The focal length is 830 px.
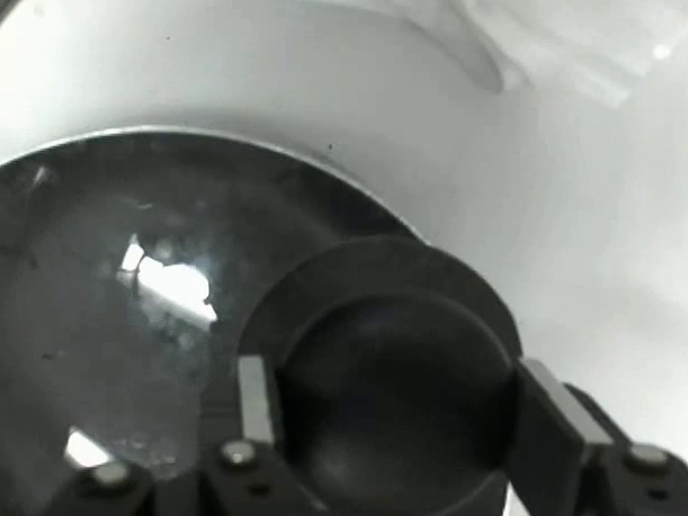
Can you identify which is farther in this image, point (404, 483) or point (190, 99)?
point (190, 99)

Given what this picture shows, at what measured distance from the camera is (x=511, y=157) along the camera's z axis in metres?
0.376

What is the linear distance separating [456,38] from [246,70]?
86 millimetres

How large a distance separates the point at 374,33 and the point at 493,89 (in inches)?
2.22

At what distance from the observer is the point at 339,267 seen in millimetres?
174

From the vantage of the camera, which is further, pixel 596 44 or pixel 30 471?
pixel 596 44

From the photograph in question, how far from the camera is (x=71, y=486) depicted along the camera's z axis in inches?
4.42

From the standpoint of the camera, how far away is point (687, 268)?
15.72 inches

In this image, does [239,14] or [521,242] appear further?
[521,242]

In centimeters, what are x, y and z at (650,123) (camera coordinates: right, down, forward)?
(12.9, -5.6, 37.8)

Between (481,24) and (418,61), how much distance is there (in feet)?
0.098

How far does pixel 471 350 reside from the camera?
0.163 m

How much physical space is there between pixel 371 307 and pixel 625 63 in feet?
0.816

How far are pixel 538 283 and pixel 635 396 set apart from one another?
7.9 centimetres

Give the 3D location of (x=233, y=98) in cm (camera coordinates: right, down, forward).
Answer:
(-4.7, -6.7, 35.3)

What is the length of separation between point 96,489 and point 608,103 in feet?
1.036

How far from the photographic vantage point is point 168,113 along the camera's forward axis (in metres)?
0.351

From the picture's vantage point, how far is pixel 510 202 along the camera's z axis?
381 mm

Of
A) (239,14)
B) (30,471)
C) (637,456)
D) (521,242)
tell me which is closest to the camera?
(637,456)

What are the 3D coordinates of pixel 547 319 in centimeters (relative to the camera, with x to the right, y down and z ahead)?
(9.3, 2.9, 39.9)

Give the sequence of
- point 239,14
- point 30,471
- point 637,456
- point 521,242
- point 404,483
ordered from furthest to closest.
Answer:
point 521,242
point 239,14
point 30,471
point 404,483
point 637,456

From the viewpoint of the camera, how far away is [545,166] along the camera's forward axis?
1.242 ft

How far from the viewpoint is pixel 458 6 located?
335mm
